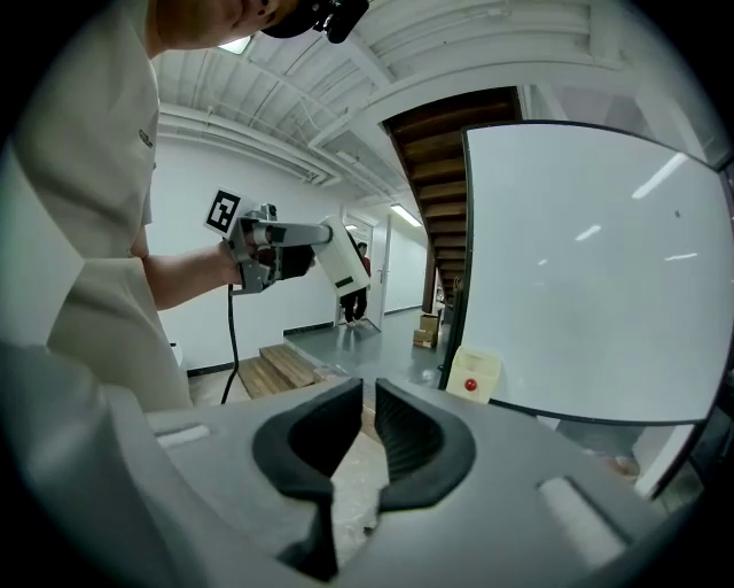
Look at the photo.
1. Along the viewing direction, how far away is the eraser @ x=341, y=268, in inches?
9.7 inches, roughly.
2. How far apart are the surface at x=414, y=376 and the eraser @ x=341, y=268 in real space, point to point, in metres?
They're about 1.584 metres apart.
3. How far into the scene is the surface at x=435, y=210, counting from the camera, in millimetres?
It's about 2110 millimetres away.
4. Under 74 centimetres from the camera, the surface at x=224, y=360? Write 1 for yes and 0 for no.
0
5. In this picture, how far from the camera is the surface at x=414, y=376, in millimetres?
It's roughly 1510 millimetres from the lens.
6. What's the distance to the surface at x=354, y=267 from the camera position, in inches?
Approximately 9.7 inches.
